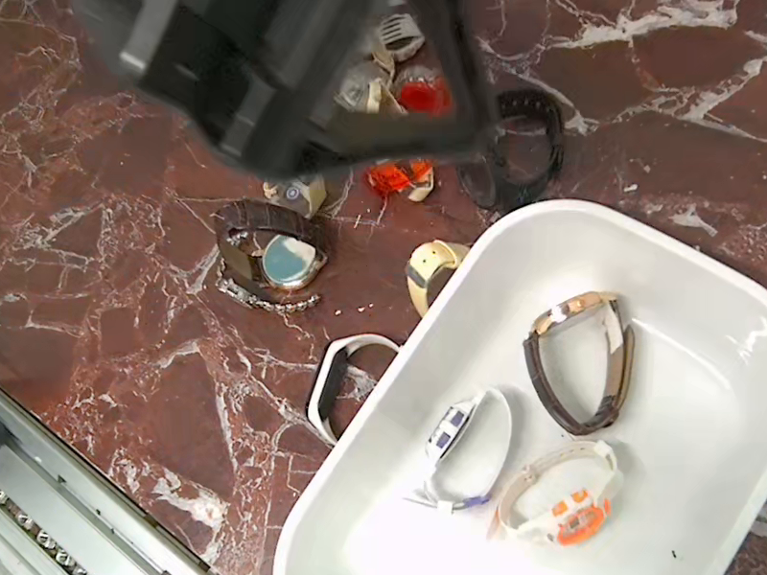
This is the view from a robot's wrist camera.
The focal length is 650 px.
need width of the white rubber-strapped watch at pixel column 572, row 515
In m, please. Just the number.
0.051
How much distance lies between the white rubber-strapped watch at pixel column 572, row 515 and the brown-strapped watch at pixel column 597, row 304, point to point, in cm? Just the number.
10.2
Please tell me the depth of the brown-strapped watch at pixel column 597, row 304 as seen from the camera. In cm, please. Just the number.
33.6
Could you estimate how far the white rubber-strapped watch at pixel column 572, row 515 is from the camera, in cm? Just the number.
30.8
